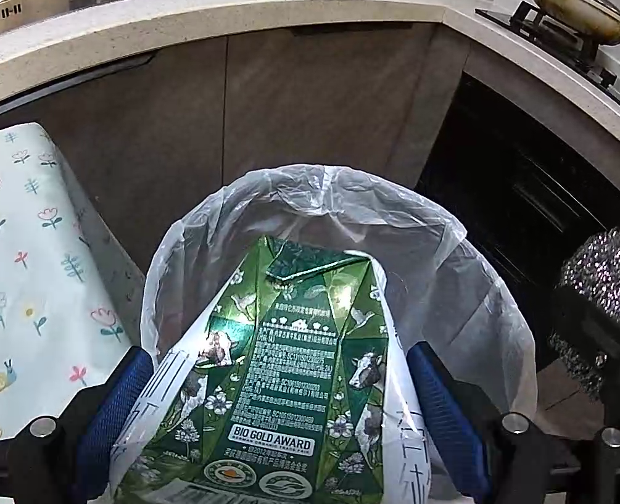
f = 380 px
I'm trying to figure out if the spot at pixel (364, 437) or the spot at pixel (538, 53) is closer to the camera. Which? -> The spot at pixel (364, 437)
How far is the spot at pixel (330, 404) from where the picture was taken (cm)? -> 10.1 centimeters
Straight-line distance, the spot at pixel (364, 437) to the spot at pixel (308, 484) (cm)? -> 2.1 centimeters
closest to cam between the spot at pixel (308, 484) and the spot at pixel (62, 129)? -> The spot at pixel (308, 484)
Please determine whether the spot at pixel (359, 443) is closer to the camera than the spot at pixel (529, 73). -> Yes
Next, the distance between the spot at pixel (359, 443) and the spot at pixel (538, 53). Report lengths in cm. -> 76.5 centimeters
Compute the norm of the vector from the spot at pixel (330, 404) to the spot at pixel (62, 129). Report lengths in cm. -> 41.5 centimeters
